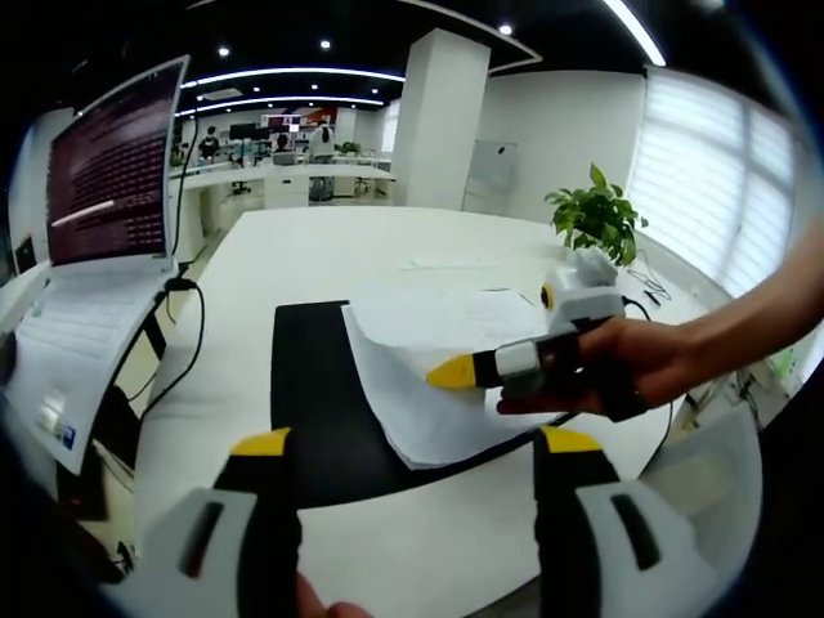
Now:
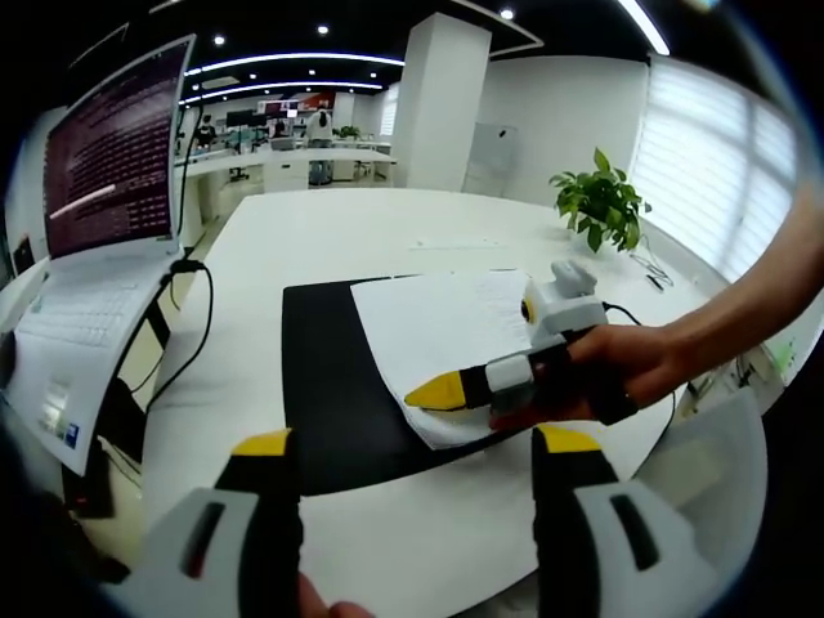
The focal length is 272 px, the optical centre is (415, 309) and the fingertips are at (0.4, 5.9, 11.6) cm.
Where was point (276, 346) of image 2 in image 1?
[266, 364]
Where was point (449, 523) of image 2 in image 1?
[449, 535]
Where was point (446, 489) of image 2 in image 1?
[445, 503]
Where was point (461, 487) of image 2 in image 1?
[460, 501]
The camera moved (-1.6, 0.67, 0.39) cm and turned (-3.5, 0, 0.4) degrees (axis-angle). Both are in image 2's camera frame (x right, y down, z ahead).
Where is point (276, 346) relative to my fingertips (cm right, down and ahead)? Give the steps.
Match in image 1: (266, 364)
Lens distortion: too large to triangulate
Estimated depth ≈ 30.7 cm
Right of the camera ≈ -17.4 cm
Down from the camera ≈ 4.7 cm
From the fingertips = (right, down, depth) - fingertips = (-17.4, 4.7, 30.7) - (0.4, 5.9, 11.6) = (-17.8, -1.2, 19.1) cm
Between the fingers? no
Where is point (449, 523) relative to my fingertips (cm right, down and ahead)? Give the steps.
Match in image 1: (449, 535)
Lens distortion: too large to triangulate
Estimated depth ≈ 17.6 cm
Right of the camera ≈ 3.0 cm
Down from the camera ≈ 18.1 cm
From the fingertips = (right, down, depth) - fingertips = (3.0, 18.1, 17.6) - (0.4, 5.9, 11.6) = (2.6, 12.2, 6.0) cm
Between the fingers? no
